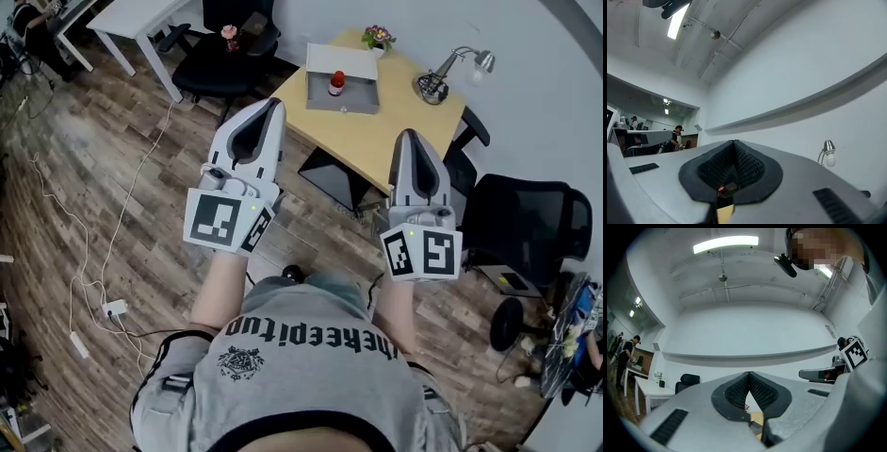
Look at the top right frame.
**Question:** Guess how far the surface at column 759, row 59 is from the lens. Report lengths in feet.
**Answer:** 4.1 feet

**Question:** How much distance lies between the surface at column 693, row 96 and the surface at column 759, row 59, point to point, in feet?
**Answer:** 6.9 feet

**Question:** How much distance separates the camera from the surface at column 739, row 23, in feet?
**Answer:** 3.5 feet

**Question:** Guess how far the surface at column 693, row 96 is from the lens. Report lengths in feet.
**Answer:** 7.2 feet

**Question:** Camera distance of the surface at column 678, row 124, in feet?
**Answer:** 16.9 feet

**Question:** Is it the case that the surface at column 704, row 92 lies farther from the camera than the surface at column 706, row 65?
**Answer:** yep

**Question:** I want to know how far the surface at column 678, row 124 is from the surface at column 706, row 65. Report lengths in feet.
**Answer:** 17.8 feet

